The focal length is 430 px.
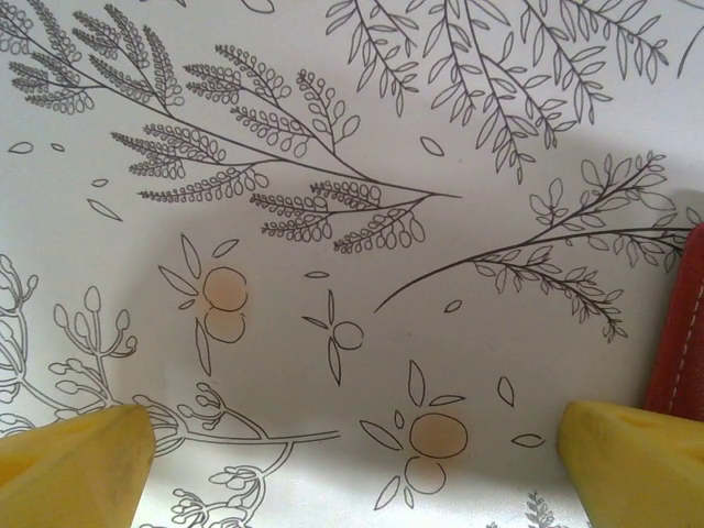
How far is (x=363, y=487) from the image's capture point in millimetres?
99

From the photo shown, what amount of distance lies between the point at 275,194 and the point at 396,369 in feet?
0.153

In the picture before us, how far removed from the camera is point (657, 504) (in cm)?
7.1

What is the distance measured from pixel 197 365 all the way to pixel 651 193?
0.343 feet

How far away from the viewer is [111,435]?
0.080 m

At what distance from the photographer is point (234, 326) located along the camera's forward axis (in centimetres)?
9.7

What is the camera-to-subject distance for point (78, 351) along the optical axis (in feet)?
0.335

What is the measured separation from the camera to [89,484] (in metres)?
0.073

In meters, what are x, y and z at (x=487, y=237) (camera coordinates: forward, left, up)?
(0.090, -0.028, 0.006)

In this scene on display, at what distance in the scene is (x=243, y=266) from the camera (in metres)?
0.096

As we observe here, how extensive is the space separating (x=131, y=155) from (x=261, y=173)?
0.030m

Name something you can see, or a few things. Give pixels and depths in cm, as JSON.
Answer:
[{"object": "card holder", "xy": [682, 330], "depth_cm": 8.4}]

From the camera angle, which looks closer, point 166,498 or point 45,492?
point 45,492

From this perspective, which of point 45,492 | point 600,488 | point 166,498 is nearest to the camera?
point 45,492

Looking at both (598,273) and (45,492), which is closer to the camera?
(45,492)

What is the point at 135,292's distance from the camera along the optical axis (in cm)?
9.9

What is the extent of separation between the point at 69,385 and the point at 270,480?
2.12 inches

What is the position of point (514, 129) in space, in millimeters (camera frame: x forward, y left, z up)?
(87, -32, 28)
